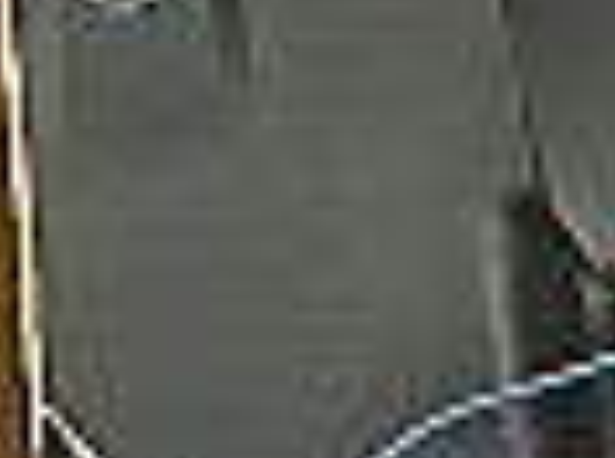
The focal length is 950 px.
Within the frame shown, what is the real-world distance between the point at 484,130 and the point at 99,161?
0.168m

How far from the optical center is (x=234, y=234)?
0.409m

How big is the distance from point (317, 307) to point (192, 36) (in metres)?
0.132

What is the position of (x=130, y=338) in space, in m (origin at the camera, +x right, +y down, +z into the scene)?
(-0.071, 0.045, 0.400)

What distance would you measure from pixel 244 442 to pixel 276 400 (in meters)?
0.020

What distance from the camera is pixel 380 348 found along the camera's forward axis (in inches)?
15.73

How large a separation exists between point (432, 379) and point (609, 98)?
181mm

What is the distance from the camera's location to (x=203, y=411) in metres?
0.395

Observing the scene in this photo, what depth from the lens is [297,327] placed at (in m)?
0.402

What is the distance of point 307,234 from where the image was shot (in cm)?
41.0

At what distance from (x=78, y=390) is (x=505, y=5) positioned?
25.5cm

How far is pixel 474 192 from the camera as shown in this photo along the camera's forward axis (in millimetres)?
415

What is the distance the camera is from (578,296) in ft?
1.307

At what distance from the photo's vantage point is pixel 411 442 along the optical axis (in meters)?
0.388

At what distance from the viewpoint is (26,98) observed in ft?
1.362

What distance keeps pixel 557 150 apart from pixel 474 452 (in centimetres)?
15.9

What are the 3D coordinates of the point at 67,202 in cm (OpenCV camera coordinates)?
(-9.8, -1.1, 40.8)

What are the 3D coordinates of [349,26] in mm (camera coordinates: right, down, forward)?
(20, -93, 429)
